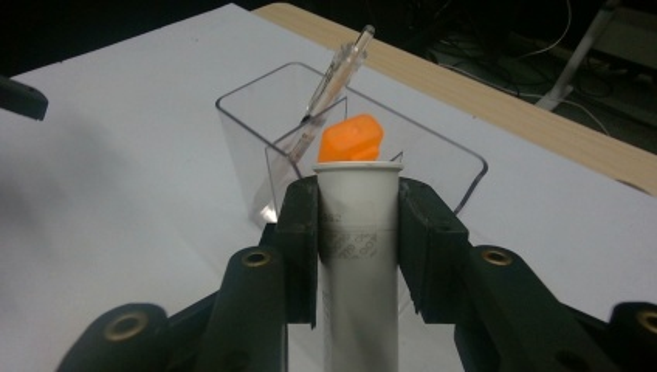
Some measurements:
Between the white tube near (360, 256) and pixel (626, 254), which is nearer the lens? white tube near (360, 256)
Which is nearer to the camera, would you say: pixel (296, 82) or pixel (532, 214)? pixel (296, 82)
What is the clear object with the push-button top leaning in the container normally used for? Writing
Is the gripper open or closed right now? The gripper is closed around an object.
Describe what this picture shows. A dark gripper holds a white cylindrical object with an orange piece visible at its top, above a white surface with a clear plastic holder that has a pen in it.
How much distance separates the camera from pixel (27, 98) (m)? 0.236
